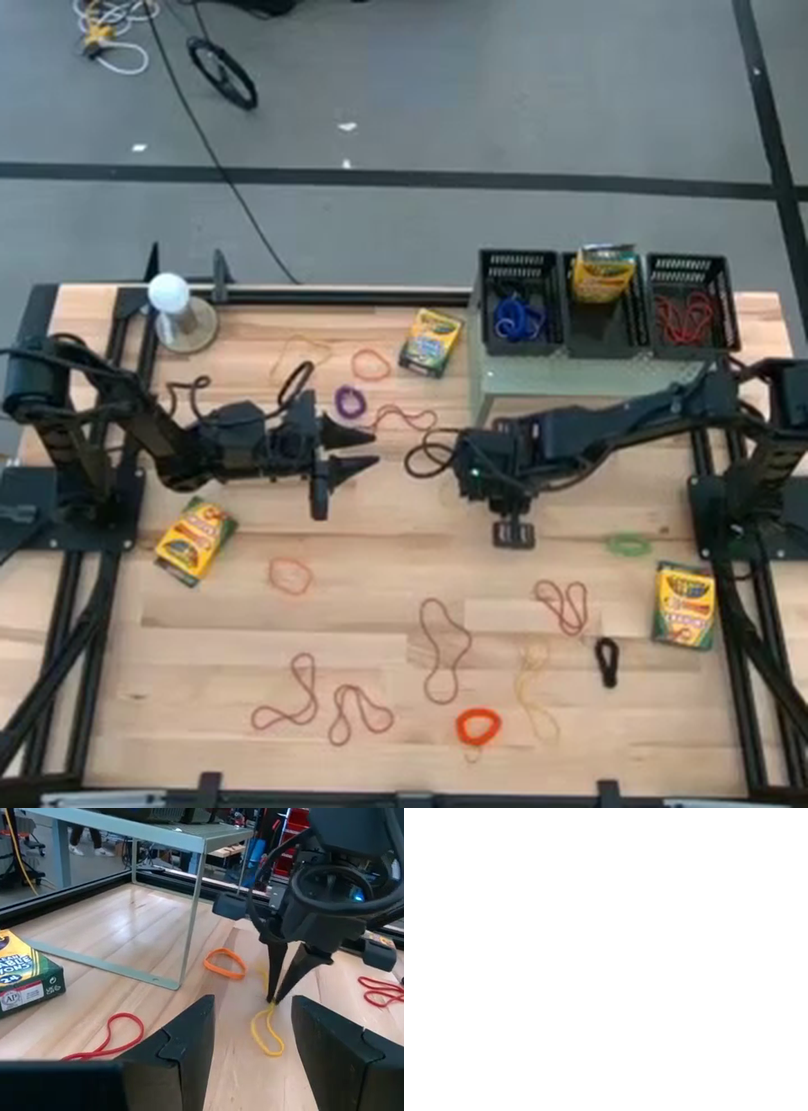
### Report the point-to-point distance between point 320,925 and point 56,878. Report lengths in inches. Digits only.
109

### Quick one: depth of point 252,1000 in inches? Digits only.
12

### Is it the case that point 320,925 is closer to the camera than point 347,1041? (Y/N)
N

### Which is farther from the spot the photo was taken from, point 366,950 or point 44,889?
point 44,889

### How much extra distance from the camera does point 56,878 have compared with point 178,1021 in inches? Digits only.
96

